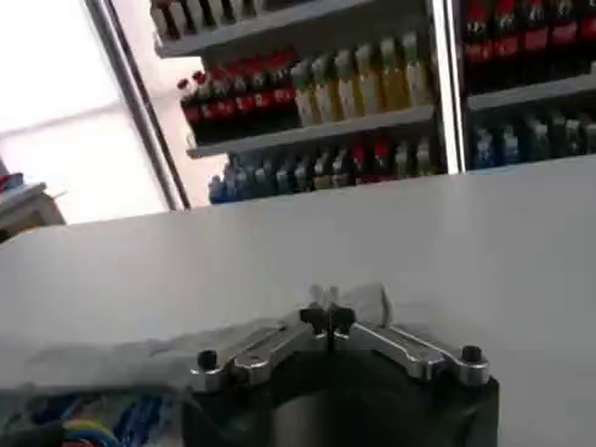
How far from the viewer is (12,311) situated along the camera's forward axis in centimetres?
51.4

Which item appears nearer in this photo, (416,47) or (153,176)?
(416,47)

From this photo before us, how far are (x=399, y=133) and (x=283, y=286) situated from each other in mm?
1178

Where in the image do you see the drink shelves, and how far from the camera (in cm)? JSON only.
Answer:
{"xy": [324, 84], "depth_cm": 129.5}

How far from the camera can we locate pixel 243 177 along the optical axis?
1512 mm

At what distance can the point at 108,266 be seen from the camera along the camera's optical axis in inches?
22.19

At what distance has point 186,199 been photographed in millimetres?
1529

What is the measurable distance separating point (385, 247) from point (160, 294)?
25.5 centimetres

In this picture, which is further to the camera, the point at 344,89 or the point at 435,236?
the point at 344,89

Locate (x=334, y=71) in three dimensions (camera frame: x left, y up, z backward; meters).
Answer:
(-0.119, 0.490, -1.300)

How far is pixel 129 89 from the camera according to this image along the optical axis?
220.5 cm

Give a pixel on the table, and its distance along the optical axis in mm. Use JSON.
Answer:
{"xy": [506, 256], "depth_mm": 355}

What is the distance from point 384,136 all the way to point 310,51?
46.5 centimetres

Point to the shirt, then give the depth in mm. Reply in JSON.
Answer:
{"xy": [106, 363], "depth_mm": 345}

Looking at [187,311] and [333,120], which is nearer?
[187,311]

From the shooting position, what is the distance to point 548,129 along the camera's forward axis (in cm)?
115.6

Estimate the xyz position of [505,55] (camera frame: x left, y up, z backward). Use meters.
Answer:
(-0.586, 0.473, -1.107)

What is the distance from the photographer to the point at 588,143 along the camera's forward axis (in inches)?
44.06

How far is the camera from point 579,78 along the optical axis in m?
1.045

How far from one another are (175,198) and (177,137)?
0.377m
